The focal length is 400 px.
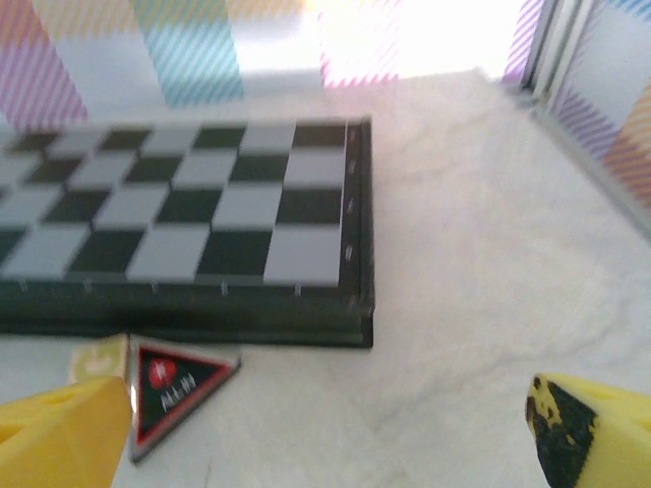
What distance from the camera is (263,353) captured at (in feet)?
0.754

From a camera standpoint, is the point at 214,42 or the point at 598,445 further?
the point at 214,42

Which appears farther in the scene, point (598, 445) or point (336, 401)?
point (336, 401)

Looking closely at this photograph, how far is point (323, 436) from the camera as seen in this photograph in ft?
0.648

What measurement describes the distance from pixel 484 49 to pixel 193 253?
403 millimetres

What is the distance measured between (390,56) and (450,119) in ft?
0.368

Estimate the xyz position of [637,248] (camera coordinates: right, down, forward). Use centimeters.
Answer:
(21.1, 0.2, 26.4)

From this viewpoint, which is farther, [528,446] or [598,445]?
[528,446]

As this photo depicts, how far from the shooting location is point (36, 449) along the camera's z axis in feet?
0.215

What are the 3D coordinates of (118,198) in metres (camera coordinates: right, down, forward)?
(-0.138, -0.032, 0.270)

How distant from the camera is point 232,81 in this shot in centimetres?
43.4

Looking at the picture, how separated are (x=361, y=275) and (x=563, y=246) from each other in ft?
0.507

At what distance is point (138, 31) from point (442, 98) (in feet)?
1.025

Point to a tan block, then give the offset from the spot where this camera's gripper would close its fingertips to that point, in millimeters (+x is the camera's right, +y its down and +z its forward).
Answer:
(100,358), offset (-123, 27, 126)

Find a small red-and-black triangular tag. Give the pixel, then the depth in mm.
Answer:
(175, 386), 211 mm

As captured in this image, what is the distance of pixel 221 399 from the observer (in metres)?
0.213

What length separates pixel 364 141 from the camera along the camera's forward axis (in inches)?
11.70

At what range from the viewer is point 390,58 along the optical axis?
43.9 centimetres

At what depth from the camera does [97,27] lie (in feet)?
1.258
